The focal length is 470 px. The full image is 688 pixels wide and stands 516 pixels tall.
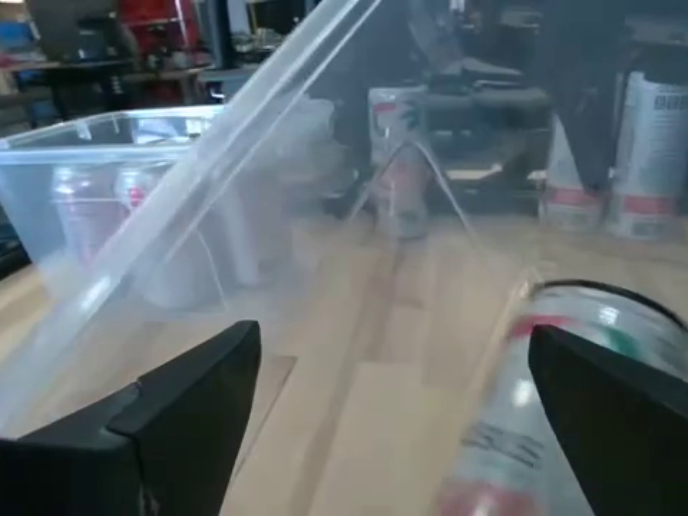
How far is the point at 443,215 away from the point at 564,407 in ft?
1.23

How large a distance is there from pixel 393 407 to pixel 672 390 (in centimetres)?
18.6

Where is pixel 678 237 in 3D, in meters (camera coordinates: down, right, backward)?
(-0.017, 0.278, -0.376)

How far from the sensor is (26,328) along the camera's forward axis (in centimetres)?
35.0

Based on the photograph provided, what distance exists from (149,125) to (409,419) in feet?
1.10

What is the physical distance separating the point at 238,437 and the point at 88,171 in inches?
12.31

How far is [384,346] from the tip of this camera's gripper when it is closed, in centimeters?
18.6

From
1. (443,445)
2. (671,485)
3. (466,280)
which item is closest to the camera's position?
(671,485)

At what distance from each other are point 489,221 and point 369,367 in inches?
8.89

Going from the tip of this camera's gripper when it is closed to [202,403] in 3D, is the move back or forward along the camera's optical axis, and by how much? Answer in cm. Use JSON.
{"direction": "back", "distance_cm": 3.3}

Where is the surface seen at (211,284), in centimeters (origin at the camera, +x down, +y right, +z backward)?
(2.2, -10.7, -37.9)

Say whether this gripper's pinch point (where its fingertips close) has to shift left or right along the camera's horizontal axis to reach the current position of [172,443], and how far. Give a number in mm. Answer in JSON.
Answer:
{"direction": "left", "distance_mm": 37}

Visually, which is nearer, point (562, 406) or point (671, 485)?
point (671, 485)

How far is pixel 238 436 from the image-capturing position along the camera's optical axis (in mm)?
93

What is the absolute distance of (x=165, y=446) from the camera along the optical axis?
0.07 m

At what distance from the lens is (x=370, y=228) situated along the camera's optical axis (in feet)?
1.48

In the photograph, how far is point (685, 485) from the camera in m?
0.06

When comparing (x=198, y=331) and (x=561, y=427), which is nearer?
(x=561, y=427)

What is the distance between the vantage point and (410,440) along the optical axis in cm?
22.5

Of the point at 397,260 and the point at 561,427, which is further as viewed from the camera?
the point at 397,260

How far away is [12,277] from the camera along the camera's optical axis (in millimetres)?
429

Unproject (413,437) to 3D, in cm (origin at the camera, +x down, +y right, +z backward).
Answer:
(8.9, 3.4, -22.7)

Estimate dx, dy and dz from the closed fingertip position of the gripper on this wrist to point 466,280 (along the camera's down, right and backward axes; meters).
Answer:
(-0.003, 0.080, -0.241)

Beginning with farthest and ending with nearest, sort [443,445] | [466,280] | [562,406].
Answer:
1. [466,280]
2. [443,445]
3. [562,406]

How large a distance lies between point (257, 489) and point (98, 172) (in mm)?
256

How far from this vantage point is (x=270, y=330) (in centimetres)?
31.9

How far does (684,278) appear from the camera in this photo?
32.1cm
